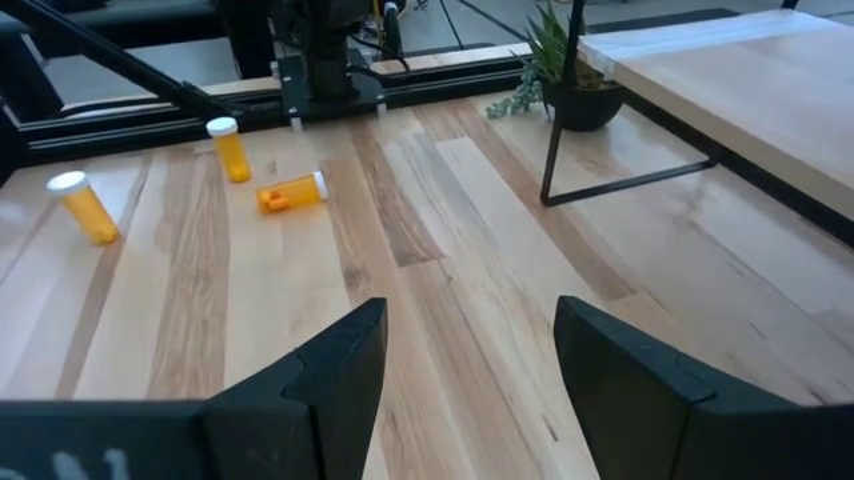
left or right of the gripper, the small orange medicine bottle at (220, 127)?
Looks like left.
Gripper needs to go left or right to reach the white cap at (67, 184)?
Left, that's it.
From the fingertips, how far forward (along the gripper axis) is the small orange medicine bottle at (220, 127)?
Around 330 mm to go.
How far does the camera sit from the white cap at (67, 184)?
About 343 mm.
Teleop question: on the wrist feed, do I drive up or down to aim at the small orange medicine bottle at (220, 127)?
Looks like up.
